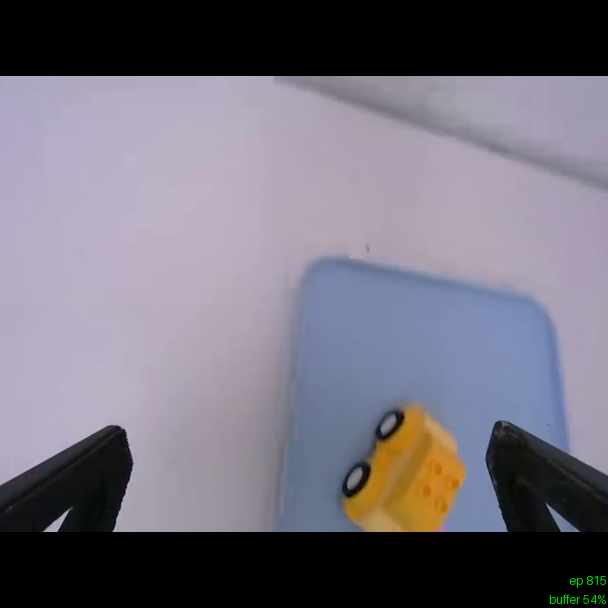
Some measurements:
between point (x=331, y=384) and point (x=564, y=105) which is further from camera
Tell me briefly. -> Point (x=564, y=105), by depth.
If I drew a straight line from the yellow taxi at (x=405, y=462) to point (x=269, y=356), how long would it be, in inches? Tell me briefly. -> Roughly 5.1 inches in a straight line.
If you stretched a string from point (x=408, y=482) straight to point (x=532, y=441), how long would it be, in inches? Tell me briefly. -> About 7.8 inches.
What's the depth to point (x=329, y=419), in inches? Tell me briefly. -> Maybe 11.8 inches.
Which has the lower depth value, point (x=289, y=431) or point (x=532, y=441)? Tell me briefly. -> I'd say point (x=532, y=441).
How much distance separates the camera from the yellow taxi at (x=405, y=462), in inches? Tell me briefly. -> Around 10.5 inches.
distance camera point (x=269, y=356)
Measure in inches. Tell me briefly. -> That's 11.8 inches.
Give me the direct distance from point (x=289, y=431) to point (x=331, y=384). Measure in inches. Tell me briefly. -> That's roughly 2.0 inches.
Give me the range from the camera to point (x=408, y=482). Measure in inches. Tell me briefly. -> It's roughly 9.9 inches from the lens.
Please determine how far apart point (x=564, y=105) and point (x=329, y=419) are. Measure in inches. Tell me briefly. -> Around 15.8 inches, point to point.
